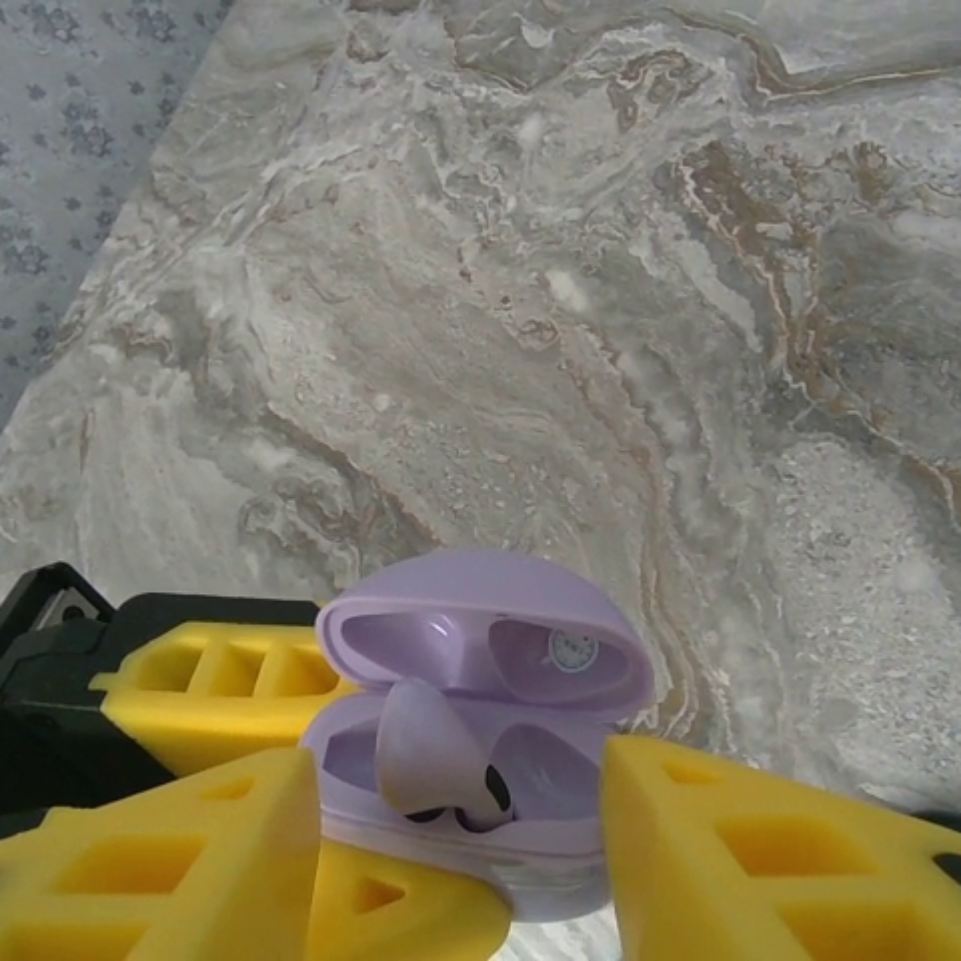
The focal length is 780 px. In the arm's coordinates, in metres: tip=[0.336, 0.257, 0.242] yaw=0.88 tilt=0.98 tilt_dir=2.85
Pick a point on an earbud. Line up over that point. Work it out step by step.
Earbud: at (435, 769)
Going straight down, the gripper lands at: (486, 780)
Offset right in the picture: about -0.006 m
Offset up in the picture: about 0.001 m
Picture right, in the arm's axes = (cos(yaw), sin(yaw)) = (cos(0.88), sin(0.88)) = (0.637, 0.771)
Picture up, in the arm's axes = (-sin(yaw), cos(yaw)) = (-0.771, 0.637)
Move = offset right * picture right + offset up * picture up = -0.006 * (0.637, 0.771) + 0.001 * (-0.771, 0.637) = (-0.005, -0.004) m
Goal = tip + move = (0.336, 0.257) + (-0.005, -0.004) = (0.331, 0.253) m
Distance to move = sqrt((-0.005)^2 + (-0.004)^2) = 0.006 m
Lined up before moving (within 0.02 m)? 0.006 < 0.02, so yes
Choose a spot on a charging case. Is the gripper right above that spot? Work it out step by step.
Charging case: at (537, 661)
Going straight down, the gripper lands at: (486, 780)
Offset right in the picture: about 0.006 m
Offset up in the picture: about 0.015 m
Picture right, in the arm's axes = (cos(yaw), sin(yaw)) = (cos(0.88), sin(0.88)) = (0.637, 0.771)
Picture up, in the arm's axes = (-sin(yaw), cos(yaw)) = (-0.771, 0.637)
Move = offset right * picture right + offset up * picture up = 0.006 * (0.637, 0.771) + 0.015 * (-0.771, 0.637) = (-0.008, 0.014) m
Goal = tip + move = (0.336, 0.257) + (-0.008, 0.014) = (0.328, 0.271) m
Distance to move = sqrt((-0.008)^2 + 0.014^2) = 0.016 m
Lined up (within 0.02 m)? 0.016 < 0.02, so yes
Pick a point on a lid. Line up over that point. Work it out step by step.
Lid: at (497, 625)
Going straight down, the gripper lands at: (486, 780)
Offset right in the picture: about 0.002 m
Offset up in the picture: about 0.020 m
Picture right, in the arm's axes = (cos(yaw), sin(yaw)) = (cos(0.88), sin(0.88)) = (0.637, 0.771)
Picture up, in the arm's axes = (-sin(yaw), cos(yaw)) = (-0.771, 0.637)
Move = offset right * picture right + offset up * picture up = 0.002 * (0.637, 0.771) + 0.020 * (-0.771, 0.637) = (-0.014, 0.014) m
Goal = tip + move = (0.336, 0.257) + (-0.014, 0.014) = (0.322, 0.271) m
Distance to move = sqrt((-0.014)^2 + 0.014^2) = 0.01980 m
Lined up before moving (within 0.02 m)? 0.01980 < 0.02, so yes
